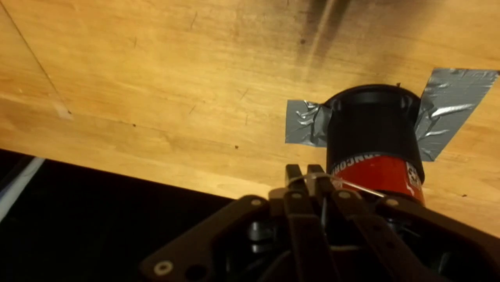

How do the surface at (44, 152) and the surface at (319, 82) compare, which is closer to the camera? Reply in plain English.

From the camera's viewpoint, the closer of the surface at (44, 152) and the surface at (319, 82) is the surface at (319, 82).

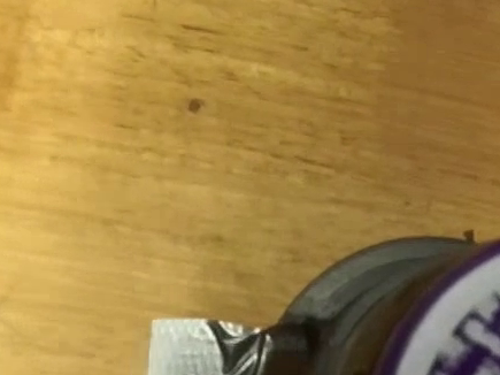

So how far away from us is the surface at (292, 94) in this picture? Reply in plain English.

From the lens, the surface at (292, 94) is about 10.5 inches away.

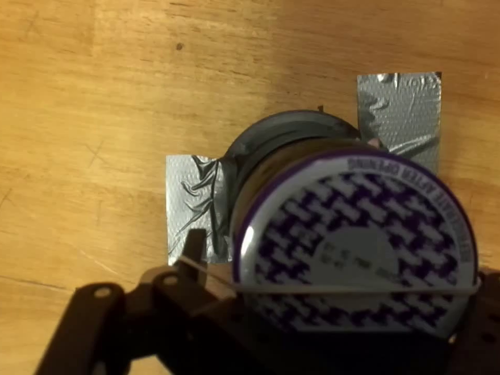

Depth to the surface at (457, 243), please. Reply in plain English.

The surface at (457, 243) is at a depth of 4.1 inches.

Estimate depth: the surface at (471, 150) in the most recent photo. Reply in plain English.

The z-distance from the camera to the surface at (471, 150) in the most recent photo is 9.3 inches.

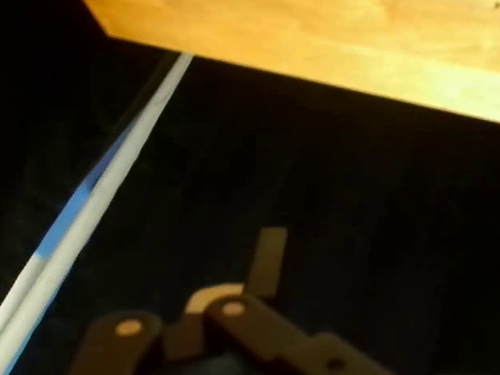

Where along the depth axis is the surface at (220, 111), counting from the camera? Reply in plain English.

The camera sees the surface at (220, 111) at a depth of 36.6 inches.

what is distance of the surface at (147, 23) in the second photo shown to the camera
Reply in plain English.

The camera is separated from the surface at (147, 23) in the second photo shown by 10.7 inches.

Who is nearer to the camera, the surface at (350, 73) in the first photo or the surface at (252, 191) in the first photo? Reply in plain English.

The nearer to the camera, of the surface at (350, 73) in the first photo and the surface at (252, 191) in the first photo, is the surface at (350, 73) in the first photo.

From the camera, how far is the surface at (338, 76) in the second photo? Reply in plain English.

The z-distance from the camera to the surface at (338, 76) in the second photo is 10.5 inches.

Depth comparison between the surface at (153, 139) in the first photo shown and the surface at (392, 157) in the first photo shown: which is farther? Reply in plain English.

Depth comparison of the surface at (153, 139) in the first photo shown and the surface at (392, 157) in the first photo shown: the farther is the surface at (153, 139) in the first photo shown.

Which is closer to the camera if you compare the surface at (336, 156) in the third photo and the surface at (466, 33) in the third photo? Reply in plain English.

Of the surface at (466, 33) in the third photo and the surface at (336, 156) in the third photo, the one nearer the lens is the surface at (336, 156) in the third photo.

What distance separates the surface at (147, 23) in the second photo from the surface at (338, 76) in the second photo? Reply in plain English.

The distance of the surface at (147, 23) in the second photo from the surface at (338, 76) in the second photo is about 2.4 inches.

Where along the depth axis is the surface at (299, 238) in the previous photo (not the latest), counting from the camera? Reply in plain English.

The distance from the camera to the surface at (299, 238) in the previous photo (not the latest) comes out to 4.1 inches.

